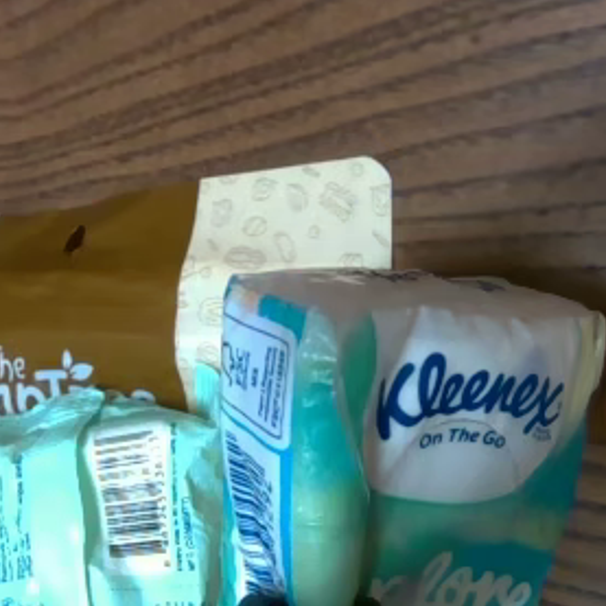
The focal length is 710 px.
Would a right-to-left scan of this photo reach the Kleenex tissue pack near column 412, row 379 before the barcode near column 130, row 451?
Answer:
Yes
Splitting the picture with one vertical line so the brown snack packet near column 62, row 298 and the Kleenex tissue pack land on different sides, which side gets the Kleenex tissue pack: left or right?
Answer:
Right
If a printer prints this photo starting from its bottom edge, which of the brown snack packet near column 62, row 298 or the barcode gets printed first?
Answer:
The barcode
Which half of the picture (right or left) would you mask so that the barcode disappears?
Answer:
Left
